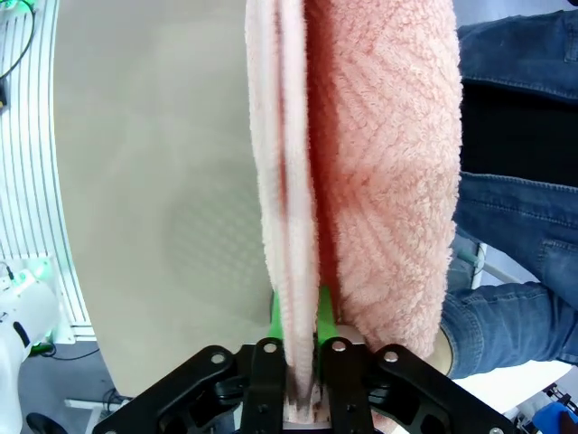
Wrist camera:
> Tell me which of the surface at (23,238) and the surface at (551,139) is more distant from the lens. Answer in a sentence.
It's the surface at (23,238).
> Estimate the real-world distance between the surface at (82,84) and the surface at (123,19). In centimeters, please. A rough figure will do. Tell me briefly.
About 13 cm.
> depth of the surface at (123,19)
In centimeters, please. A rough figure will do. Answer in a sentence.
It's about 42 cm away.
> If you stretched a string from the surface at (23,238) straight to the surface at (175,241), how long would it be? In centimeters, please. A rough figure will do. Answer in a sentence.
I'd say 44 cm.
> Please verify whether the lens is less than 30 cm from the surface at (31,219).
no
> Find the depth of the surface at (175,241). In centimeters, please. A rough figure will do. Tell me briefly.
About 54 cm.
> What is the Euclidean distance between the surface at (208,78) and the surface at (551,139)? In centimeters, please. A rough figure will do. Tell me briefly.
About 49 cm apart.
> Where along the depth axis is the surface at (208,78), counting from the camera? In centimeters, please. A rough figure will do. Answer in a sentence.
I'd say 48 cm.
